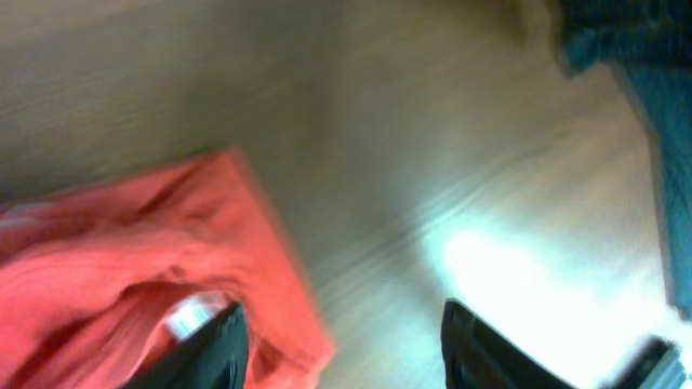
**Question:** Checking: how far is the shirt at (x=119, y=292) from my camera right now in inches? Number only.
**Answer:** 9.0

**Question:** what depth is the spot at pixel (x=522, y=22) at
Measure in inches. Number only.
**Answer:** 15.3

**Question:** The spot at pixel (x=237, y=15) is how far from the camera in inches? Number only.
**Answer:** 10.7

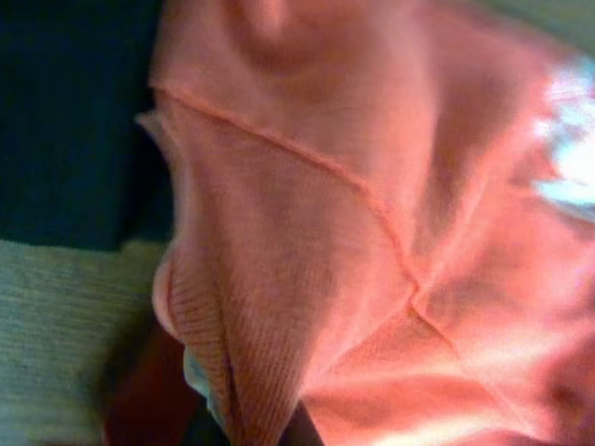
**Question:** Checking: how far is the spot at pixel (x=430, y=136) from my camera right now in inches? Number only.
**Answer:** 6.7

**Question:** what depth is the spot at pixel (x=81, y=339) at
Measure in inches. Number only.
**Answer:** 5.6

**Question:** The spot at pixel (x=551, y=49) is how far from the camera in inches? Number only.
**Answer:** 6.8

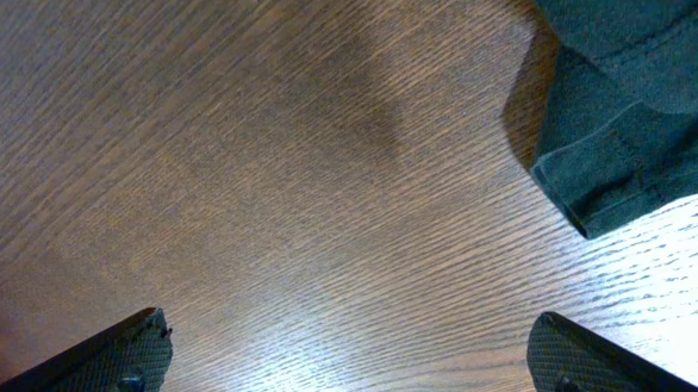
**Question:** Checking: how far is the dark garment at (x=639, y=84) from my camera right now in inches? Number only.
**Answer:** 3.8

**Question:** what depth is the spot at pixel (x=150, y=35) at
Measure in inches. Number only.
**Answer:** 5.6

**Question:** The spot at pixel (x=143, y=260) is how far from the camera in inches? Number only.
**Answer:** 7.5

